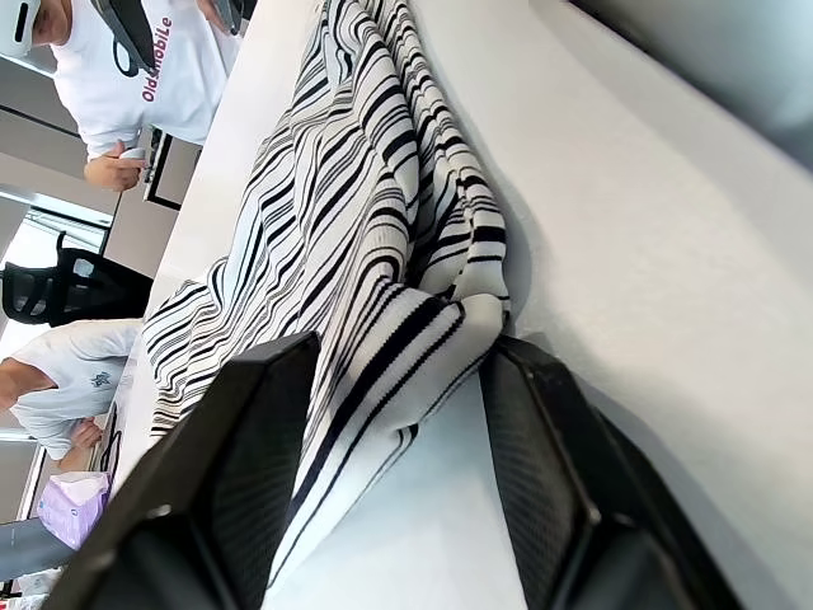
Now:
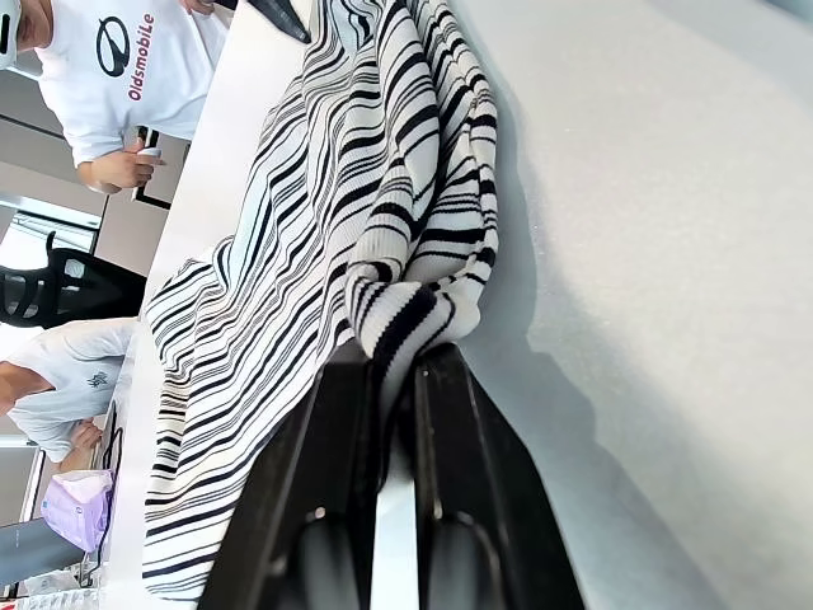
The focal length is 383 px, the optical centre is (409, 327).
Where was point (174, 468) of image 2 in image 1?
hidden
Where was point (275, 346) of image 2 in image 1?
hidden
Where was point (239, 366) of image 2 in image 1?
hidden
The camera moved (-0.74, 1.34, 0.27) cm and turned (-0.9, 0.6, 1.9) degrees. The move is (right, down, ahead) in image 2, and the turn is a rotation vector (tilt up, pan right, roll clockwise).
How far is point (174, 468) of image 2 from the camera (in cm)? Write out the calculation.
Same point in image 1: hidden, so can't triangulate
Estimated depth ≈ 23.3 cm
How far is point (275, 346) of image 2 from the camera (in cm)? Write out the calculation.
Same point in image 1: hidden, so can't triangulate
Estimated depth ≈ 17.8 cm
